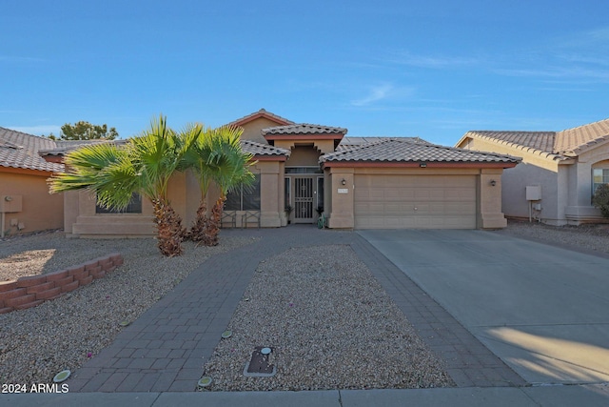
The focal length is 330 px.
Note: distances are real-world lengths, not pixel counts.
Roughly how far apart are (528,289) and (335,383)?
4.49 m

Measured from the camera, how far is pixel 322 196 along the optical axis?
15781mm

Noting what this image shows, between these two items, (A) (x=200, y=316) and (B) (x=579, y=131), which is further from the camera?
(B) (x=579, y=131)

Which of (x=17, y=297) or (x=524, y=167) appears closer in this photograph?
(x=17, y=297)

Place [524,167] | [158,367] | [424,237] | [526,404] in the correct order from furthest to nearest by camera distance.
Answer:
[524,167]
[424,237]
[158,367]
[526,404]

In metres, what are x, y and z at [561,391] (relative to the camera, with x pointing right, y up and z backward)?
(2.29, -1.66, -2.96)

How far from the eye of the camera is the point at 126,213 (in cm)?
1243

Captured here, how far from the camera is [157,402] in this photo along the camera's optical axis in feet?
9.28

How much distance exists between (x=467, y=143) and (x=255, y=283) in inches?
835

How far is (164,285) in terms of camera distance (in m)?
6.02

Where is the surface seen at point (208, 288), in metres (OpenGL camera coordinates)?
(-1.68, -1.49, -5.86)

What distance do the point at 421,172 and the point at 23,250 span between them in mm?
13937

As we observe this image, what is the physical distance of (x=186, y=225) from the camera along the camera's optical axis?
490 inches

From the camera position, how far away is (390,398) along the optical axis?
2857mm

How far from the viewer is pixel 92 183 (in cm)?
736

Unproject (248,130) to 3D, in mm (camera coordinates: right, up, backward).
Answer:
(-3055, 4021, -18297)

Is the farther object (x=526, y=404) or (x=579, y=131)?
(x=579, y=131)

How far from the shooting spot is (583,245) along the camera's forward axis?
994 cm

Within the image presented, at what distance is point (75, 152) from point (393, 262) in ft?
25.7

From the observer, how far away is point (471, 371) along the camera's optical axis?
10.7ft

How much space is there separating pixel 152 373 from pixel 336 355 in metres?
1.84

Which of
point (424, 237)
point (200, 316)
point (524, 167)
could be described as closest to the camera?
point (200, 316)

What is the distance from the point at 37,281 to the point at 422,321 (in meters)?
5.67
